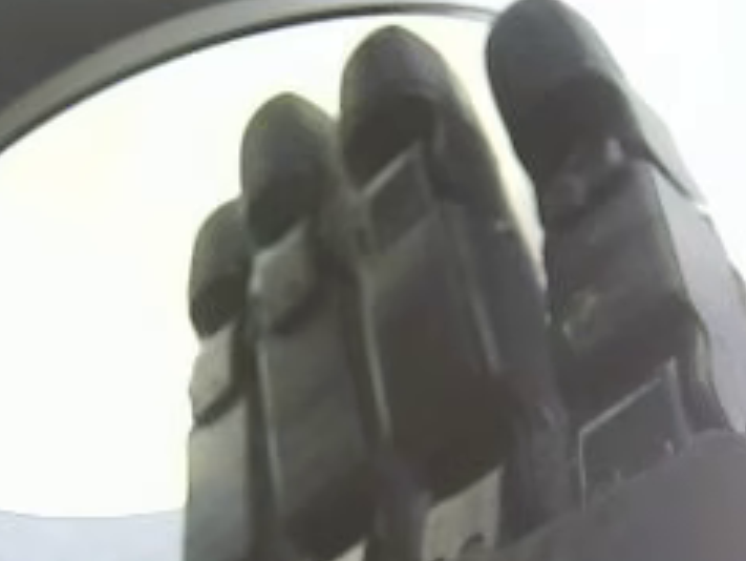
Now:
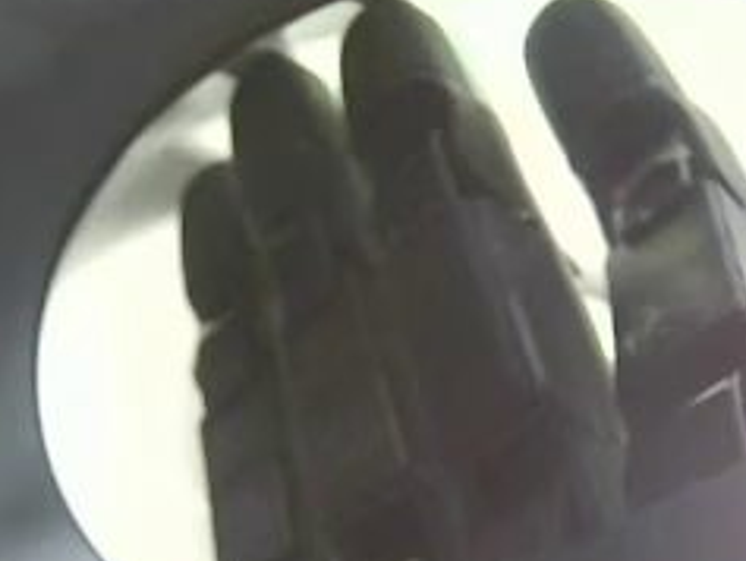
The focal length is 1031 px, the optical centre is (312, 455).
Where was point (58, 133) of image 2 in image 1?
out of view
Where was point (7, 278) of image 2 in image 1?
out of view
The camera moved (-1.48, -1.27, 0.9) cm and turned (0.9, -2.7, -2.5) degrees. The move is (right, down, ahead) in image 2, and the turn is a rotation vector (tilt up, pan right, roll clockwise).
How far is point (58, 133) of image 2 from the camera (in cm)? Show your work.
Same point in image 1: out of view, so can't triangulate
Depth ≈ 17.9 cm
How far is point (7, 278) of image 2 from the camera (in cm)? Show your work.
Same point in image 1: out of view, so can't triangulate
Depth ≈ 21.0 cm
